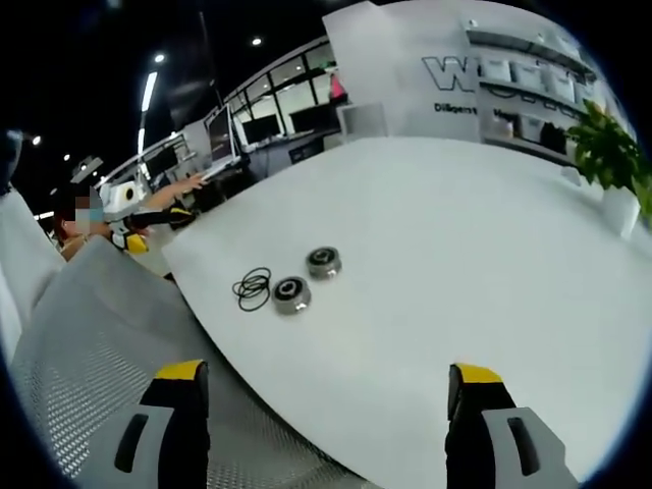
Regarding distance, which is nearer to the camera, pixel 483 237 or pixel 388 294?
pixel 388 294

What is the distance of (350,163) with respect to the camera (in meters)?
0.654

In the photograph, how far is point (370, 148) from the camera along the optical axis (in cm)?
81.9

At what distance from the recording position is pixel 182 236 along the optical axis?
1.687ft

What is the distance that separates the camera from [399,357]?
0.517 feet

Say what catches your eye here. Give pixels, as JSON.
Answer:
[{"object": "potted plant", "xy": [611, 153]}]

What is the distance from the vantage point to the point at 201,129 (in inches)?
155.63

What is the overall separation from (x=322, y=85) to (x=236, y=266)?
377.9cm

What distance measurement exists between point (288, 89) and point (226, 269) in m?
4.250

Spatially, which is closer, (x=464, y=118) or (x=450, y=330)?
(x=450, y=330)

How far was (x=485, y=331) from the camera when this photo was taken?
0.148m

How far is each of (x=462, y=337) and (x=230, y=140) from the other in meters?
0.893

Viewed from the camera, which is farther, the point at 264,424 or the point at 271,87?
the point at 271,87

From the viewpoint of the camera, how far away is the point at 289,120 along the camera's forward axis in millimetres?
3538

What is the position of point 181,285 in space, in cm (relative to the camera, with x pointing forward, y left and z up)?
(31.6, 26.0, -4.4)

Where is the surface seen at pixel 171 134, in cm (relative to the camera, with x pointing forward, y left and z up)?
(354.9, 385.5, 310.2)

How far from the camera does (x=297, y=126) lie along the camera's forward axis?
332.5cm

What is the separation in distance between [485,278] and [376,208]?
0.223m
